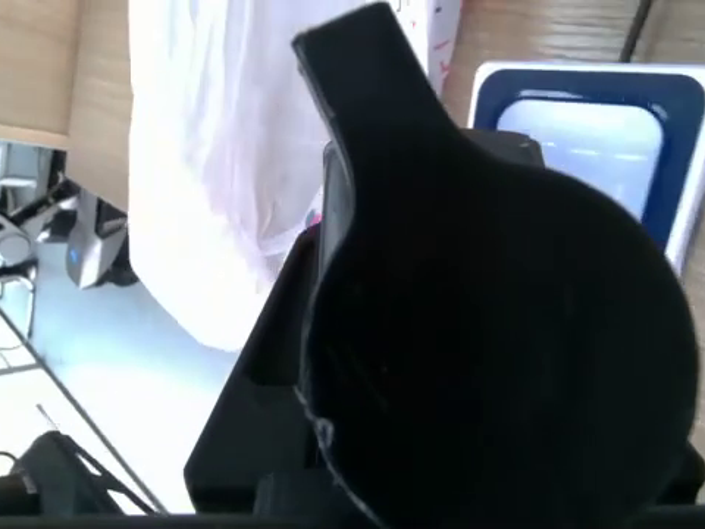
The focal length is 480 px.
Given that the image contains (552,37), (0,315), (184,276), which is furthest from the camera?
(0,315)

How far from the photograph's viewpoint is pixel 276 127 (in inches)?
14.83

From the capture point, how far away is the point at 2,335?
9.138 feet

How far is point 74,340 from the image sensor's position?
2484mm

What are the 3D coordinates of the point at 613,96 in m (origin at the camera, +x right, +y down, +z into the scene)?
(0.098, -0.063, 0.177)

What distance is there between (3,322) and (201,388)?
1871 millimetres

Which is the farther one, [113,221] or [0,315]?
[0,315]

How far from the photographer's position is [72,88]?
639 mm

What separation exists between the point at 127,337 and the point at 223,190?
203.5cm

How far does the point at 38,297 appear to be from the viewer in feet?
9.150

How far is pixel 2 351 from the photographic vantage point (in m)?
2.692

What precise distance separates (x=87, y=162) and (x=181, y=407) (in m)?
1.466

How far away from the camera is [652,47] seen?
22.3 centimetres

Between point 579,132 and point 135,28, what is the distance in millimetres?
285

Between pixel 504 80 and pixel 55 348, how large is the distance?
2995 mm

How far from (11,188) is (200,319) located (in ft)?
8.968

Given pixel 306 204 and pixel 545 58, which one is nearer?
pixel 545 58

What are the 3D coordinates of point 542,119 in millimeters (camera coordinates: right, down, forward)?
(79, -60, 195)

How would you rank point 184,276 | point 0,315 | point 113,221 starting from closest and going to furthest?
point 184,276 → point 113,221 → point 0,315

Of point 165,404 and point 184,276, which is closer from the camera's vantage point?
point 184,276

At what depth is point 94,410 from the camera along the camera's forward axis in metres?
2.329

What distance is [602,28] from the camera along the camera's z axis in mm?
239

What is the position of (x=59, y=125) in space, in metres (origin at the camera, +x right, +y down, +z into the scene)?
(-0.390, -0.186, 0.646)
